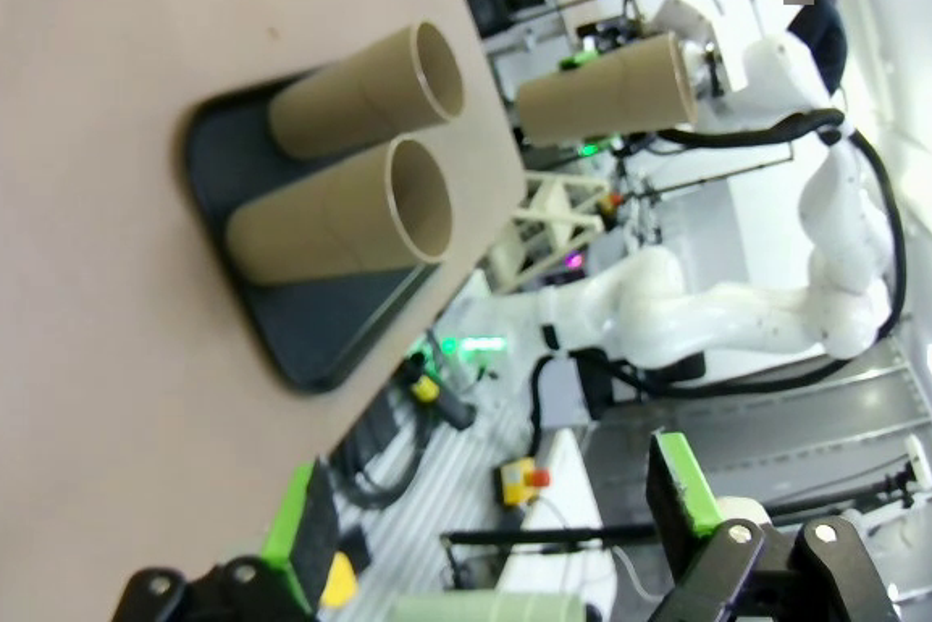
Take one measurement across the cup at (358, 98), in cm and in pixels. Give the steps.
True span ≈ 16.8 cm
Endpoints: (272, 130), (456, 64)
Span in the image = √((456 − 272)² + (130 − 64)²) = 195 px
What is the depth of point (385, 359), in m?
0.587
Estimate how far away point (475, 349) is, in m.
0.996
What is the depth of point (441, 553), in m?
0.863
